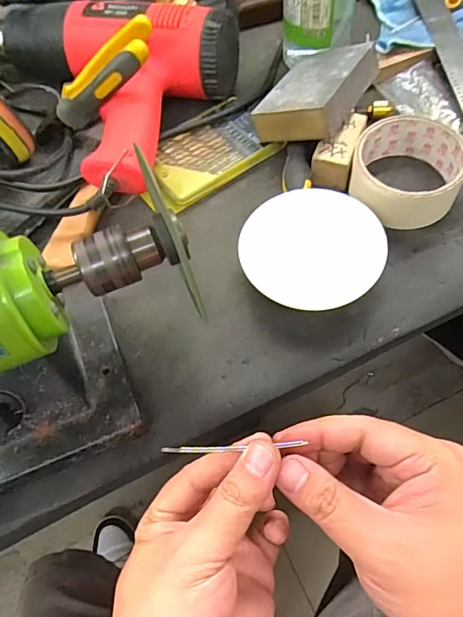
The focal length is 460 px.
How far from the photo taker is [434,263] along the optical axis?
1.151 ft

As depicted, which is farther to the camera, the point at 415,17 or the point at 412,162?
the point at 415,17

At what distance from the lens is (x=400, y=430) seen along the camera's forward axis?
8.40 inches

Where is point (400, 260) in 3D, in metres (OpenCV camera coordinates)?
(0.130, -0.037, 0.351)

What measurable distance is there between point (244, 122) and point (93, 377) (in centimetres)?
26.5

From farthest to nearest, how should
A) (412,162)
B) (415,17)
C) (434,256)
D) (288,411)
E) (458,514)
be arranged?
(288,411), (415,17), (412,162), (434,256), (458,514)

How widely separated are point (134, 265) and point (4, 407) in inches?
4.54

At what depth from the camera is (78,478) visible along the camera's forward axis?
302mm

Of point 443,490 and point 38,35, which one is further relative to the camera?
point 38,35

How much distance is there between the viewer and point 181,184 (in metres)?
0.398

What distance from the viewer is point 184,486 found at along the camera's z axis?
0.750 ft

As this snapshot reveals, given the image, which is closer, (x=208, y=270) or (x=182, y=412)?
(x=182, y=412)

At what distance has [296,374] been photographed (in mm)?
321

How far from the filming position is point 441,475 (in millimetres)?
200

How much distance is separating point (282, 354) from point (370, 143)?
0.647ft

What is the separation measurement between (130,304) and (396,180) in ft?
0.800

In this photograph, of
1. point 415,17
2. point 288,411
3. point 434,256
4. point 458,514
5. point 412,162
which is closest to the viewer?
point 458,514

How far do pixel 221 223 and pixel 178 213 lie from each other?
1.51 inches

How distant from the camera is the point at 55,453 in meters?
0.280

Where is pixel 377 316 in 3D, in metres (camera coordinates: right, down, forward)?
(0.107, 0.006, 0.333)

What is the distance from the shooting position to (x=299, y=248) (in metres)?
0.337

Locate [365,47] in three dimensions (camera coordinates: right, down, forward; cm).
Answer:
(11.2, -21.6, 39.2)

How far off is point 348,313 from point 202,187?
16.6 centimetres
